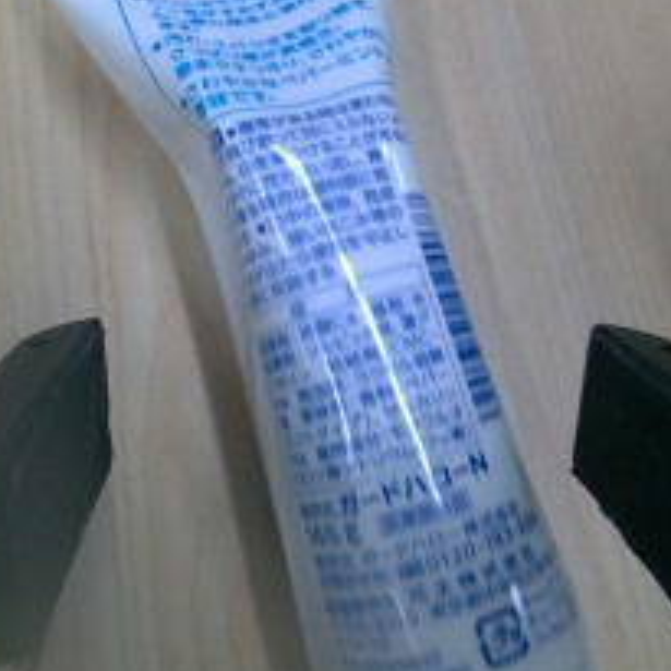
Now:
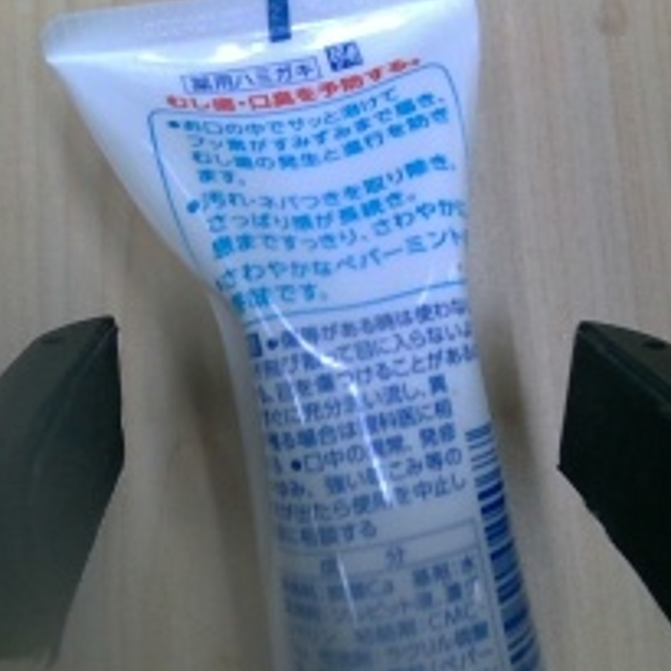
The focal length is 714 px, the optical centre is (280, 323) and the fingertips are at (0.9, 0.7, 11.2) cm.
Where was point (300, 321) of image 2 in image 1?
[253, 114]
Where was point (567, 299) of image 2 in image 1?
[497, 162]
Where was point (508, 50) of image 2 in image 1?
out of view
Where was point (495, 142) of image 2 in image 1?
[416, 34]
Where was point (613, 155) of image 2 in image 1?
[520, 39]
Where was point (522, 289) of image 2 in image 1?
[456, 155]
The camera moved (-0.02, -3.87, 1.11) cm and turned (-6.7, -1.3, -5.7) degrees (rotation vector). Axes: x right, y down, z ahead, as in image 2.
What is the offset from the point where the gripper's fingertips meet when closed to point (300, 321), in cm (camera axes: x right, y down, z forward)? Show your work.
Same point in image 1: (253, 114)
Lens distortion: small
With the camera's turn undone = (253, 114) rotated by (6.7, 1.3, 5.7) degrees = (294, 19)
Parallax in y = 19 − 321 = -302 px
Pixels from centre = 19 − 323 = -304 px
Depth = (focal length × move down − pixels from centre × move ahead) ÷ parallax = (714 × (-3.87) − (-304) × 1.11) ÷ (-302) = (-2763.18 − (-337.44)) ÷ (-302) = -2425.74 ÷ (-302) = 8.0 cm
Right of the camera = (x − centre x) × depth ÷ focal length = (300 − 280) × 8.0 ÷ 714 = 0.2 cm
Down from the camera = (y − centre y) × depth ÷ focal length = (321 − 323) × 8.0 ÷ 714 = 0.0 cm
From the fingertips = (right, down, depth) − fingertips = (0.2, 0.0, 8.0) − (0.9, 0.7, 11.2) = (-0.7, -0.7, -3.2) cm
Between the fingers? maybe
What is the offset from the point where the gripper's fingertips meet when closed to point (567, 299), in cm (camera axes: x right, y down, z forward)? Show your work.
Same point in image 1: (497, 162)
Lens distortion: small
With the camera's turn undone = (497, 162) rotated by (6.7, 1.3, 5.7) degrees = (542, 94)
Parallax in y = 94 − 299 = -205 px
Pixels from centre = 94 − 323 = -229 px
Depth = (focal length × move down − pixels from centre × move ahead) ÷ parallax = (714 × (-3.87) − (-229) × 1.11) ÷ (-205) = (-2763.18 − (-254.19)) ÷ (-205) = -2508.99 ÷ (-205) = 12.2 cm
Right of the camera = (x − centre x) × depth ÷ focal length = (567 − 280) × 12.2 ÷ 714 = 4.9 cm
Down from the camera = (y − centre y) × depth ÷ focal length = (299 − 323) × 12.2 ÷ 714 = -0.4 cm
From the fingertips = (right, down, depth) − fingertips = (4.9, -0.4, 12.2) − (0.9, 0.7, 11.2) = (4.0, -1.1, 1.0) cm
Between the fingers? maybe
